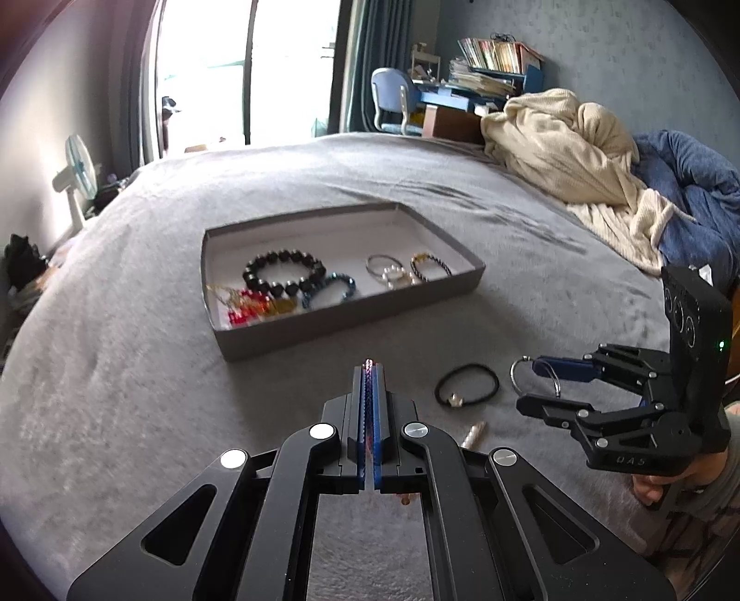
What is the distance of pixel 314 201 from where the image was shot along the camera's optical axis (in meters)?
0.487

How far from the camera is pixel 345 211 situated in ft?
1.294

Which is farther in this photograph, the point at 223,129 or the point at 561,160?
the point at 223,129

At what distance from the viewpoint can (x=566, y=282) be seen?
0.382 metres

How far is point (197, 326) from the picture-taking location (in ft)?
0.762

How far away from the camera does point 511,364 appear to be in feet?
0.797

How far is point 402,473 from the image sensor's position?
0.220ft

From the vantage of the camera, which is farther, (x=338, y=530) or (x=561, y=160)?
(x=561, y=160)

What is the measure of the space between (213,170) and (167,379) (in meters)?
0.660

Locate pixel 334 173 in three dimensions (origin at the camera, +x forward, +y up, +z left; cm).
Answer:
(63.3, 32.0, 8.8)

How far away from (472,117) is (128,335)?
58.46 inches

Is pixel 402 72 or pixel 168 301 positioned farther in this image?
pixel 402 72

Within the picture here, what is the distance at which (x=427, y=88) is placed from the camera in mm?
1475

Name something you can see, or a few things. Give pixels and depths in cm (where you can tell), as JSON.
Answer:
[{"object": "black bead bracelet", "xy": [283, 273]}, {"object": "chair", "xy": [393, 100], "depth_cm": 123.2}, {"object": "black hair tie", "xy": [467, 386]}, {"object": "pearl hair clip", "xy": [474, 435], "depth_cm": 18.0}, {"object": "silver wire bangle", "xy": [521, 375]}, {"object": "grey tray", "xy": [352, 312], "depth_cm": 24.1}]

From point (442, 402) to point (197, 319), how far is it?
233 mm

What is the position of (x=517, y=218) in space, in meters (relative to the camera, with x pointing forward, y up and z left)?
(0.569, 0.198, -0.337)

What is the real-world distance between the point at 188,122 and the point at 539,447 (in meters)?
3.194

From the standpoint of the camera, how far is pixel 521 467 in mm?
61
